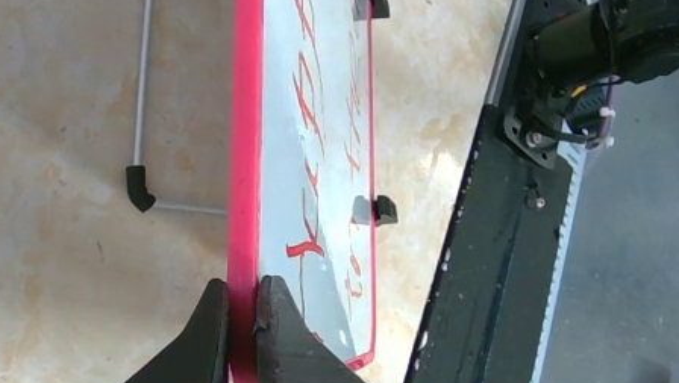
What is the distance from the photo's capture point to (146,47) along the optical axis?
1.202ft

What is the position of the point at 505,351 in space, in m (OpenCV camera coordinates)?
(0.125, 0.124, 0.521)

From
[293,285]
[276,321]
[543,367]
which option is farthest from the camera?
[543,367]

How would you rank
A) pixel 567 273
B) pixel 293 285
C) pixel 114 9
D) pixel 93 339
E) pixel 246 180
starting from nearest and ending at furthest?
1. pixel 246 180
2. pixel 293 285
3. pixel 93 339
4. pixel 114 9
5. pixel 567 273

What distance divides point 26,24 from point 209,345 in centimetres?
29.0

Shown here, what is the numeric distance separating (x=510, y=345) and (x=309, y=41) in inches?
15.08

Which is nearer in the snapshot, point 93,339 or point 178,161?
point 93,339

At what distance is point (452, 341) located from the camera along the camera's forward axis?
1.605 ft

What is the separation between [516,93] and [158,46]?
12.91 inches

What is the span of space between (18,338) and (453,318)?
12.13 inches

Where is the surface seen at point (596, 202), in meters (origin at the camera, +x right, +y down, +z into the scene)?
(0.232, 0.010, 0.639)

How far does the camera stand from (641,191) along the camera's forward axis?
0.69 m

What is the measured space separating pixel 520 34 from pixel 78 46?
15.80 inches

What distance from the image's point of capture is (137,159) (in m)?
0.35

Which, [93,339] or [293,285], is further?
[93,339]

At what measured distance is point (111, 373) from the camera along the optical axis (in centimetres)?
32.5

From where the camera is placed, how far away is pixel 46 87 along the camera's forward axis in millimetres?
326

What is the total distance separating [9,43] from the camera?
0.32m

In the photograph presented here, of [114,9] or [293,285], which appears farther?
[114,9]

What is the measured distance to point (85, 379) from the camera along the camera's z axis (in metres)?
0.32

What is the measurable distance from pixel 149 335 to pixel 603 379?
42.5 centimetres

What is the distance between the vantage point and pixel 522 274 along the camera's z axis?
0.55 meters

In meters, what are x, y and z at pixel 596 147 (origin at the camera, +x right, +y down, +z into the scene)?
(0.236, -0.040, 0.650)
